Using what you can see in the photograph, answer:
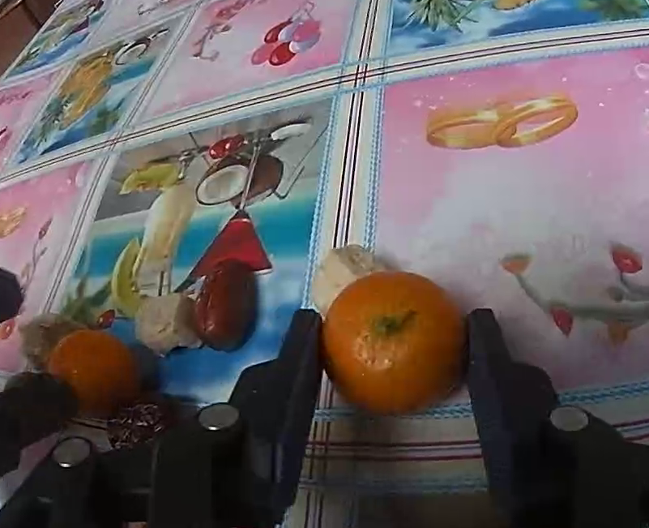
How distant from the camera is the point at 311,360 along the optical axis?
0.348 ft

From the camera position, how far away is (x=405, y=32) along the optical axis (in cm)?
20.9

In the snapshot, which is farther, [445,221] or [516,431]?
[445,221]

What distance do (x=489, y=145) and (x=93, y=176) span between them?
0.665ft

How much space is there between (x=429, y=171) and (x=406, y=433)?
0.281 ft

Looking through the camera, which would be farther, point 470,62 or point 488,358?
point 470,62

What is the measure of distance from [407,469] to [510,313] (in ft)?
0.16

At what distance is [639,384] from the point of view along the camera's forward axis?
4.03 inches

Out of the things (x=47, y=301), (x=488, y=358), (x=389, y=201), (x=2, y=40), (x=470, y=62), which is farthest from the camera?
(x=2, y=40)

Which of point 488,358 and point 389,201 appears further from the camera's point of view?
point 389,201

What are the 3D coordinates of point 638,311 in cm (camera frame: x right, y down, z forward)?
(8.0, 1.5, 11.1)

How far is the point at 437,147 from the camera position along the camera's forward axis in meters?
0.17

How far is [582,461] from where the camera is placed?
0.07 metres

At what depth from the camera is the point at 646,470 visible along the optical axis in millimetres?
64

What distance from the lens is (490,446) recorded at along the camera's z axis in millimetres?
82

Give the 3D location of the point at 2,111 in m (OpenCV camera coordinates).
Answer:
(-0.316, -0.131, 0.391)

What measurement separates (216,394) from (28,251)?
6.41 inches

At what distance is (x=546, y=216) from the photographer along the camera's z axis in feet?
0.45

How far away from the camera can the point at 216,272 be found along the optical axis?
159 mm

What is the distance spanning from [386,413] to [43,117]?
36.0 cm

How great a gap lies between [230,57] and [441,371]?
219 millimetres

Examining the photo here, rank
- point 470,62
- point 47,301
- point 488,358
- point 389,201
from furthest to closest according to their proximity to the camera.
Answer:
1. point 47,301
2. point 470,62
3. point 389,201
4. point 488,358

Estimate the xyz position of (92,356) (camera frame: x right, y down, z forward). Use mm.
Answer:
(-73, 30, 143)
